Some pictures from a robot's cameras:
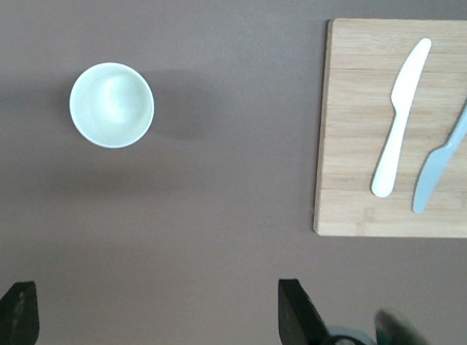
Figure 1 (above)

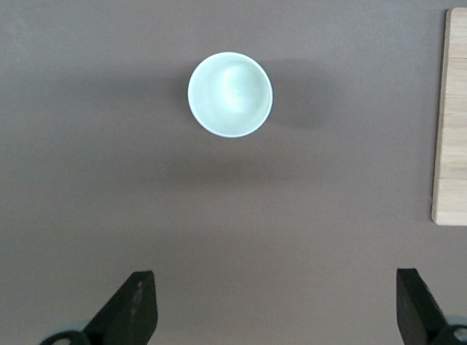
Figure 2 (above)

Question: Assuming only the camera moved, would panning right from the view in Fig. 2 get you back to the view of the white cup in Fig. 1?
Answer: Yes

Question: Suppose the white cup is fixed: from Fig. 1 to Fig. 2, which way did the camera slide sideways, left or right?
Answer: Left

